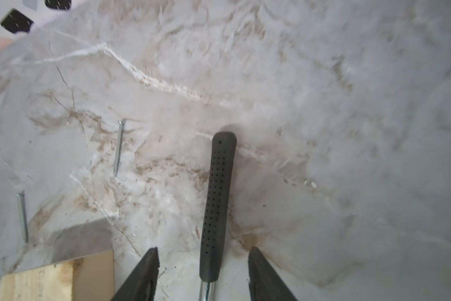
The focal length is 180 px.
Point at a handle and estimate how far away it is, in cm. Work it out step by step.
Pixel: (217, 202)
Opposite edges: (206, 205), (227, 208)
Span in pixels = sqrt((227 - 206)**2 + (208 - 205)**2) = 21 px
Actual span ~ 1.7 cm
Depth = focal length * actual span / span in pixels = 180 * 1.7 / 21 = 14.6 cm
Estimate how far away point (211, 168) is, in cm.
14.9
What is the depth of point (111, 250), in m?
0.17
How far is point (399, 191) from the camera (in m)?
0.12
